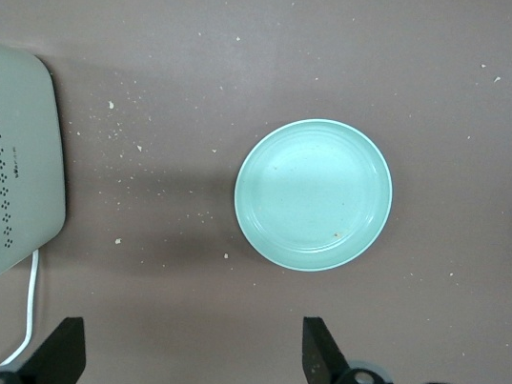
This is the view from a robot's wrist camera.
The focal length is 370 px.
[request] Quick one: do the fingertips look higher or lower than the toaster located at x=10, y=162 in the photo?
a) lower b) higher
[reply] a) lower
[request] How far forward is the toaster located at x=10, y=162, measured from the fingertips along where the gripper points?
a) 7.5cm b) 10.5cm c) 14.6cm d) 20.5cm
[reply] d) 20.5cm
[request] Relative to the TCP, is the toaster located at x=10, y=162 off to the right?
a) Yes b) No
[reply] b) No
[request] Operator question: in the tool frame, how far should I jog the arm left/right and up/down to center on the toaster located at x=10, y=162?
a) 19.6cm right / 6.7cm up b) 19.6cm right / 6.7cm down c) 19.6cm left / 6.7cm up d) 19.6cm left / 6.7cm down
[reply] c) 19.6cm left / 6.7cm up
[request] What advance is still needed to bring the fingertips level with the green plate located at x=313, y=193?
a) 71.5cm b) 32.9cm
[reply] b) 32.9cm
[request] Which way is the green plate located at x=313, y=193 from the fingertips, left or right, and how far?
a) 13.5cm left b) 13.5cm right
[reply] b) 13.5cm right
